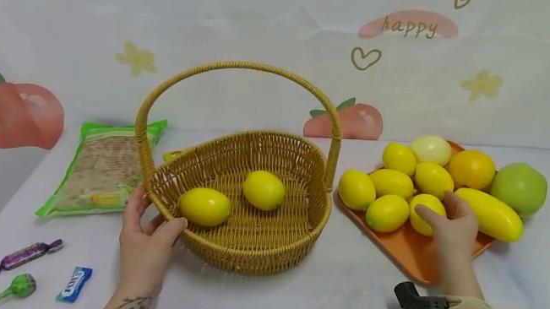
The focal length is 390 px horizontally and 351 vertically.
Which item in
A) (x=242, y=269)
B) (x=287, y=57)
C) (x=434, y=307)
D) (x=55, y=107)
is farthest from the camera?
(x=55, y=107)

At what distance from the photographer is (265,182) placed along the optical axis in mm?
606

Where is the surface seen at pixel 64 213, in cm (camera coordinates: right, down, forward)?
(-29.9, 9.1, 62.0)

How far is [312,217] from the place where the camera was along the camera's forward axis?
0.615 metres

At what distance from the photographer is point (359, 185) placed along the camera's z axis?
0.621 metres

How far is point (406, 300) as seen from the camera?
49.0 centimetres

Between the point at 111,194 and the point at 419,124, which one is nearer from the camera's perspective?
the point at 111,194

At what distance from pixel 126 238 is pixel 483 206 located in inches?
19.47

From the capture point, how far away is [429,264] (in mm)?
574

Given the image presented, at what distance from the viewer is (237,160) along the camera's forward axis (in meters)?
0.687

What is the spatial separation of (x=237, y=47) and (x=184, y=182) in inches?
9.83

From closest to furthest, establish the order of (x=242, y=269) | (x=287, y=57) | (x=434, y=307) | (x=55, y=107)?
(x=434, y=307) < (x=242, y=269) < (x=287, y=57) < (x=55, y=107)

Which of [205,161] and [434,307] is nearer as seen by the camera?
[434,307]

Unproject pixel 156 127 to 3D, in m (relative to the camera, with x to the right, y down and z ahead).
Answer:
(-0.215, -0.056, 0.751)

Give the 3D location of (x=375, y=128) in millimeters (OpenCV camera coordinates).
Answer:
(197, -55, 751)

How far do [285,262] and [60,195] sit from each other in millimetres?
350

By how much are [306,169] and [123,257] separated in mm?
311

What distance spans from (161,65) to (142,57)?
0.033 metres

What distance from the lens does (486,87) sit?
67.6 centimetres

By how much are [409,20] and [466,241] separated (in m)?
0.363

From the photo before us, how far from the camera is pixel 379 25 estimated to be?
572 millimetres

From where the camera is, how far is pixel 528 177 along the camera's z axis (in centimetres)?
61.0

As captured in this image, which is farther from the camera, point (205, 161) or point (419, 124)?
point (419, 124)
